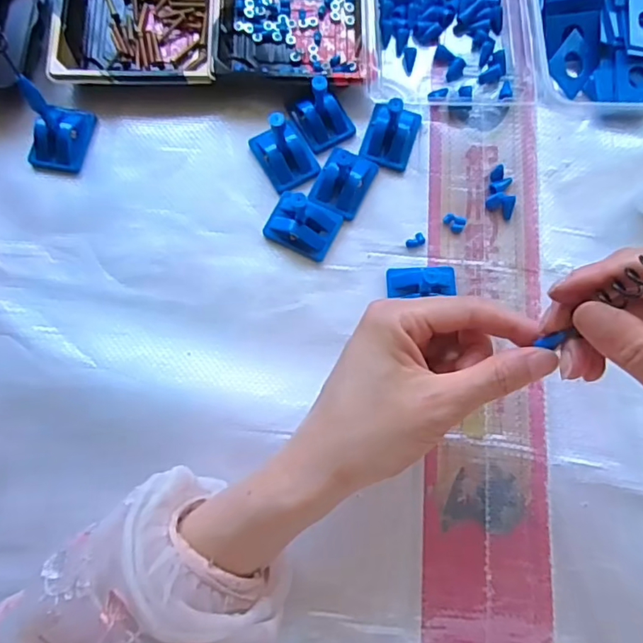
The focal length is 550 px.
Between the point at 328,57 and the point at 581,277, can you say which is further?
the point at 328,57

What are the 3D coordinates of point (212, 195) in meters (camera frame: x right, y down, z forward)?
(-0.072, -0.086, 0.375)

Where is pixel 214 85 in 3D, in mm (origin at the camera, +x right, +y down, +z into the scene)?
(-72, -162, 375)

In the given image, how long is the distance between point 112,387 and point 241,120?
196 millimetres

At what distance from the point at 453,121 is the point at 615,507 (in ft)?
0.897

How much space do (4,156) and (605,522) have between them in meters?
0.452

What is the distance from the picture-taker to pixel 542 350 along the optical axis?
25.2 centimetres

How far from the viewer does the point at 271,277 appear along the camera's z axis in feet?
1.195

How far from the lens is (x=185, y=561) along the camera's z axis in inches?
10.06

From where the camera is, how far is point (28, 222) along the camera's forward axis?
377mm

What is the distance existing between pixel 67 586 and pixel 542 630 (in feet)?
0.816

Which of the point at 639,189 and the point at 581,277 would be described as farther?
the point at 639,189

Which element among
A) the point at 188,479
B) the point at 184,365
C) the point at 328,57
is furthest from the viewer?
the point at 328,57

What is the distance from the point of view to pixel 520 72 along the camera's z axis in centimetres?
37.8

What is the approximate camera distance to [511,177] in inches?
14.52

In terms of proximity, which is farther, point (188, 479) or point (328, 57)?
point (328, 57)

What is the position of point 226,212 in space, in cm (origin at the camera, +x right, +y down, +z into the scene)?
(-6.2, -7.5, 37.3)

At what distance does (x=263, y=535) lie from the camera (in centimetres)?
26.2

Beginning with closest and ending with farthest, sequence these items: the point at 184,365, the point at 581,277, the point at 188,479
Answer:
the point at 581,277
the point at 188,479
the point at 184,365

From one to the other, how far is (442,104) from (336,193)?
106mm

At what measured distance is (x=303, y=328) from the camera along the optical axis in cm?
35.9

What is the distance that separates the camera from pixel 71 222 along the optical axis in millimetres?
377

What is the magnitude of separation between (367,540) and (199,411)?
0.413 feet
